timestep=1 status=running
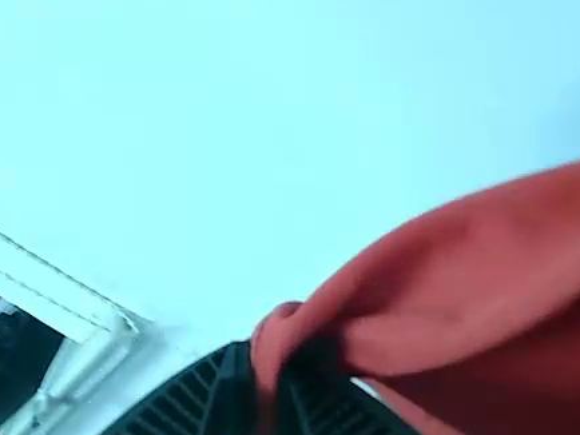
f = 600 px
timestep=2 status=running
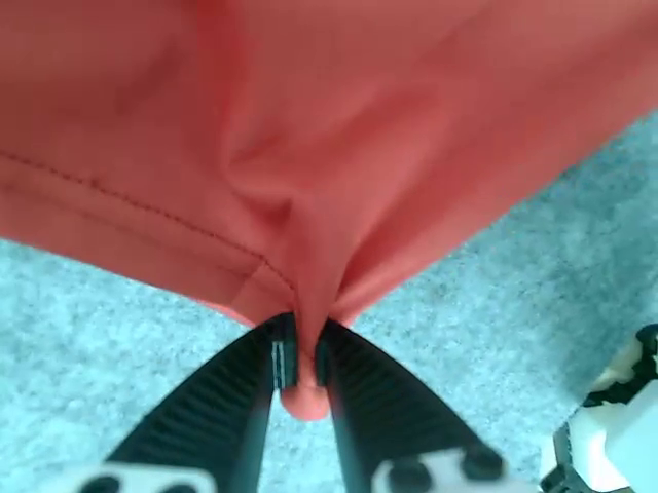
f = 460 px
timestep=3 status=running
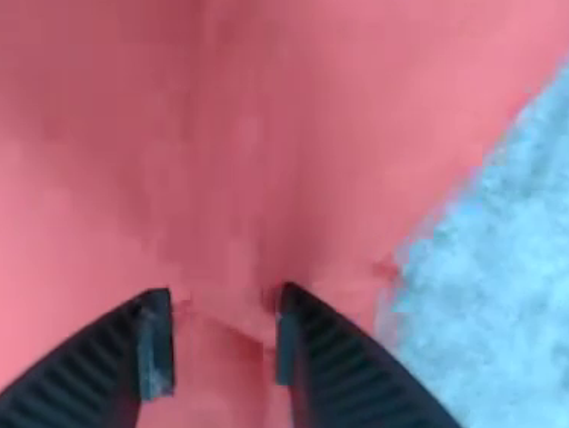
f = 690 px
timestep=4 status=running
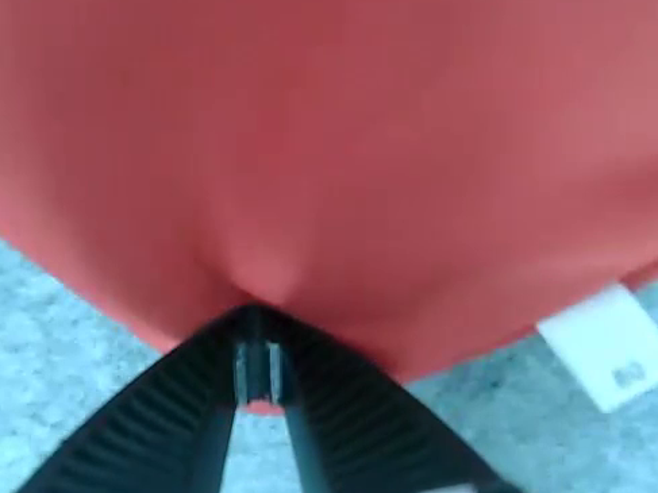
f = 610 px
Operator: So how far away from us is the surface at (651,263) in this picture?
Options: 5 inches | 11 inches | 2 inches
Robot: 5 inches
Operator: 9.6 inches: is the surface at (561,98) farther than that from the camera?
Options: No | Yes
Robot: No
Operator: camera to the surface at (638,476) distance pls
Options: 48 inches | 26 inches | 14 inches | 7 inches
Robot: 7 inches
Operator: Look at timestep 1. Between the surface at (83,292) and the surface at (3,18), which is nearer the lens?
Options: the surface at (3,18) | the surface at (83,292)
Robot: the surface at (3,18)
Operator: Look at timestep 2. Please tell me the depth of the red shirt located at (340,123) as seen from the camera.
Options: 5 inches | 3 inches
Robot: 5 inches
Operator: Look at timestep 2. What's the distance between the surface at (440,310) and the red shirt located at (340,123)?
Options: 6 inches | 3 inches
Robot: 3 inches
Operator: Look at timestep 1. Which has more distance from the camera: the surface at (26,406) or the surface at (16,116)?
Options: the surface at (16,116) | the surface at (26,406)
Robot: the surface at (26,406)
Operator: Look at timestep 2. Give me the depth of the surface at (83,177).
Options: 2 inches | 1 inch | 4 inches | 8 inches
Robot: 4 inches
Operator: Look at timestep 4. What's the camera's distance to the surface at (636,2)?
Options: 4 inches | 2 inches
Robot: 4 inches
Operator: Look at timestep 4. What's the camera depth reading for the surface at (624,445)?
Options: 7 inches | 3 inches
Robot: 7 inches
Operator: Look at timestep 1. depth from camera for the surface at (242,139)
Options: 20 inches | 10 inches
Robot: 20 inches
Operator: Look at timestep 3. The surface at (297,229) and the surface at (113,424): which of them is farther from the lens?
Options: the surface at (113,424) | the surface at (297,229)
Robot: the surface at (297,229)
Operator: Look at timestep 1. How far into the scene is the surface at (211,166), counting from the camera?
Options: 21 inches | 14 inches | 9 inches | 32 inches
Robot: 21 inches
